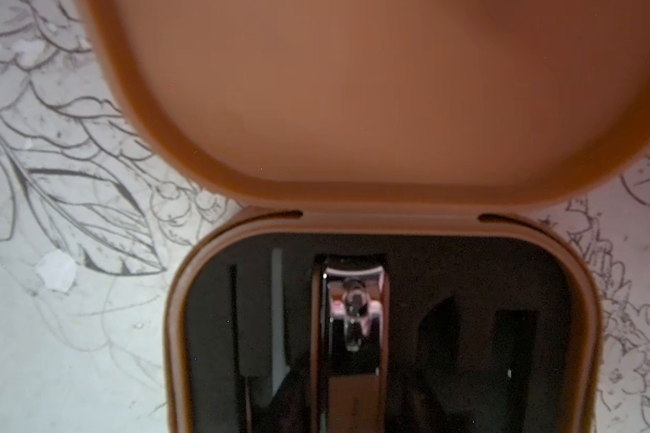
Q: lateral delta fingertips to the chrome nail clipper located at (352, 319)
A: 0.001 m to the left.
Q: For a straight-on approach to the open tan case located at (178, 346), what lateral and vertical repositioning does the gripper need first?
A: 0.043 m to the left, 0.018 m up.
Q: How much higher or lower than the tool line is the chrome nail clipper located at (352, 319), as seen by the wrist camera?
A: 0.025 m up.
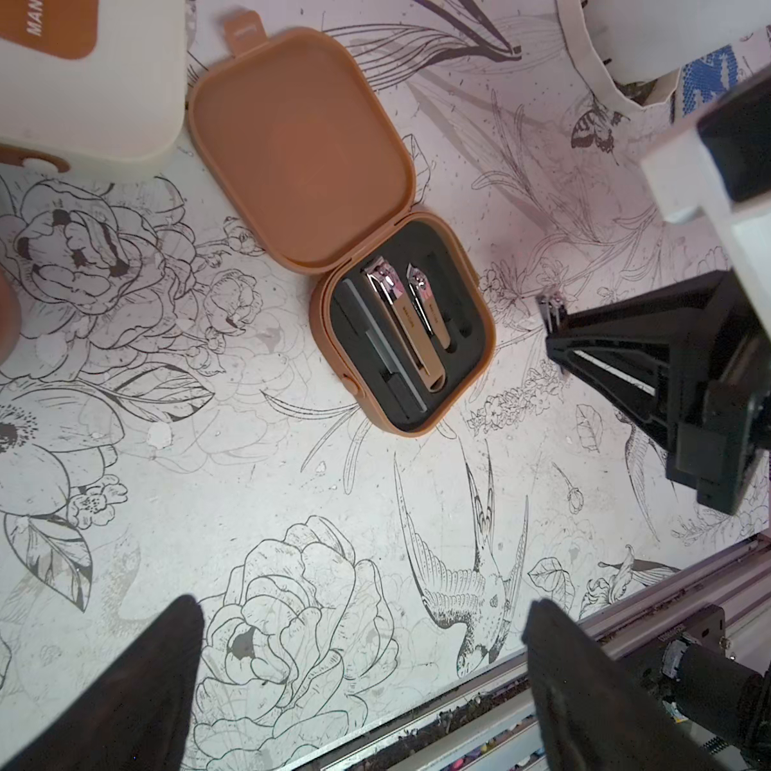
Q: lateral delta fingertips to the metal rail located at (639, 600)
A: 0.259 m to the right.
